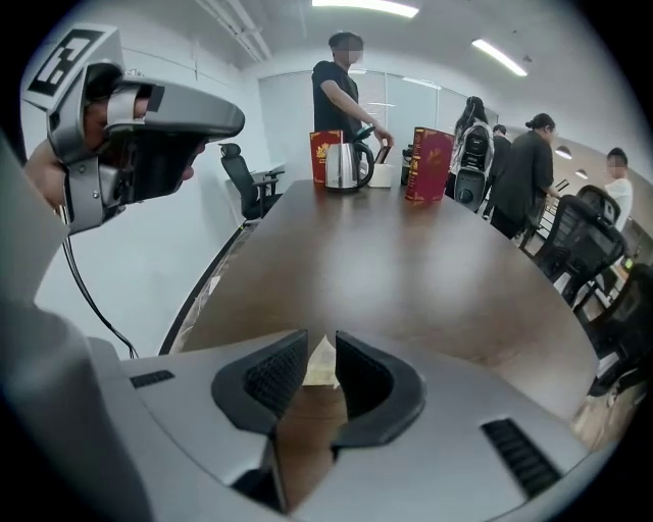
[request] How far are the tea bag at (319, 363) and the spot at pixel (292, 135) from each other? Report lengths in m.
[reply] About 3.17 m.
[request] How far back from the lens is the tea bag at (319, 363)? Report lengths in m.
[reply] About 0.15 m.
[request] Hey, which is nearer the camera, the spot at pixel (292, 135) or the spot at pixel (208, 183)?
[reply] The spot at pixel (208, 183).
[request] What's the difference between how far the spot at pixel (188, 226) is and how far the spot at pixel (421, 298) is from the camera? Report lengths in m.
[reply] About 0.92 m.
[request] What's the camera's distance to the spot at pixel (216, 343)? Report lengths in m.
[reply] About 0.17 m.
